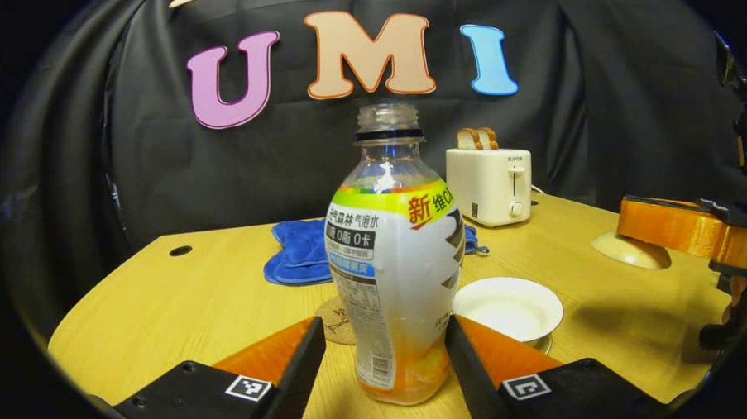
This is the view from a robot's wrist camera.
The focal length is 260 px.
Width of the bottle please. Measure in mm. -> 57
How far away does the bottle sit from the point where this was shot in mm? -> 93
